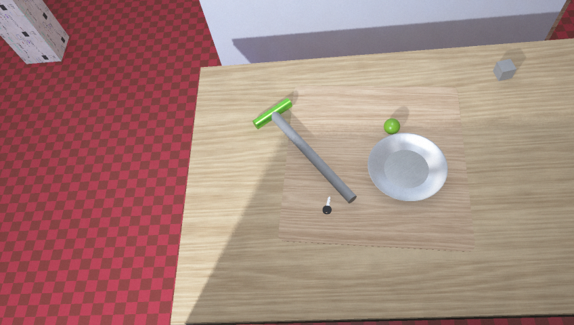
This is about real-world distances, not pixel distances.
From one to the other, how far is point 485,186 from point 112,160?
5.372ft

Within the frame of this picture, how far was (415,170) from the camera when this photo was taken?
1.038m

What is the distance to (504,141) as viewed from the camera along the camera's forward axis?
1.056 metres

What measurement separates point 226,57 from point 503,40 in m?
0.951

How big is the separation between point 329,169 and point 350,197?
0.087 meters

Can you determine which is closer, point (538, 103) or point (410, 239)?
point (410, 239)

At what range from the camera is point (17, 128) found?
86.56 inches

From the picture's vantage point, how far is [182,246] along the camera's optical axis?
101.4cm

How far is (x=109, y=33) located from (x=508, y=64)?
2109 mm

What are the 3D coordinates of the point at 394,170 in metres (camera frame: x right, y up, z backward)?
(0.254, -0.020, -1.044)

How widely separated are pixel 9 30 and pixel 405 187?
2.156m

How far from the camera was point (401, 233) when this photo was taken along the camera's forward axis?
0.973 m

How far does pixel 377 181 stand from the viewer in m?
1.022

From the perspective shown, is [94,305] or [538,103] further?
[94,305]

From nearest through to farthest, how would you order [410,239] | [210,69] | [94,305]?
[410,239], [210,69], [94,305]

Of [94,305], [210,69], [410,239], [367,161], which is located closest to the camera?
[410,239]

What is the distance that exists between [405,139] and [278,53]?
2.155ft

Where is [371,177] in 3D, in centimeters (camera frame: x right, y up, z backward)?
(19.7, -3.4, -102.5)

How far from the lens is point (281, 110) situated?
1.145 metres

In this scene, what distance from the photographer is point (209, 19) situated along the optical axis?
1.408 m

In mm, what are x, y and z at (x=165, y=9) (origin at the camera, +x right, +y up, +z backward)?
(-692, 869, -2511)

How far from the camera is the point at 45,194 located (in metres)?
1.993

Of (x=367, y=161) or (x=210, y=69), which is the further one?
(x=210, y=69)
